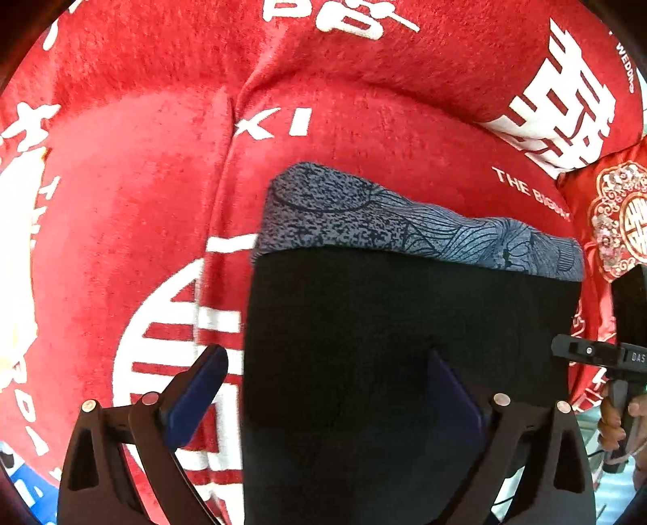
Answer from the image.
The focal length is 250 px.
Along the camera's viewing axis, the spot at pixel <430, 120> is 0.262 metres out.
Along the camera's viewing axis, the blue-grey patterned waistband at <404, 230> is 0.090 metres out.
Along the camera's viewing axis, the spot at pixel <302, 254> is 0.092 metres out.
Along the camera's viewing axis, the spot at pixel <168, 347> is 0.142 metres out.
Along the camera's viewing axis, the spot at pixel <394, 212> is 0.093 metres out.
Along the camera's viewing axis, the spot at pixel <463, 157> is 0.256 metres out.
